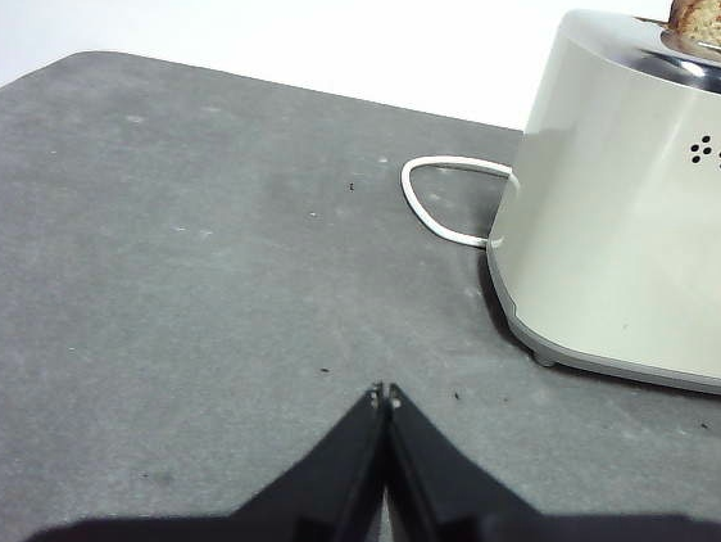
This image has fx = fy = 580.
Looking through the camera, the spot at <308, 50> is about 0.74 m away.
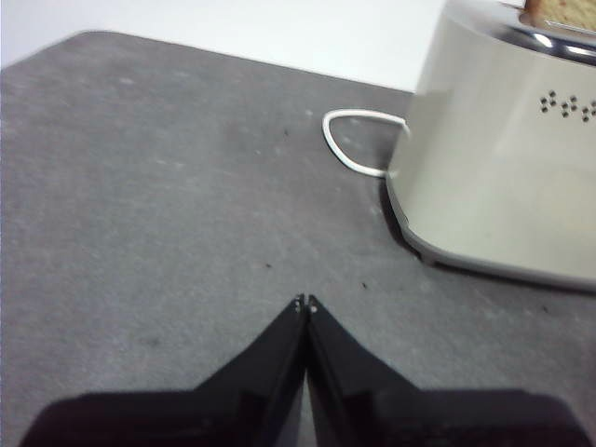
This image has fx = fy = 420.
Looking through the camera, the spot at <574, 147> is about 0.27 m away.
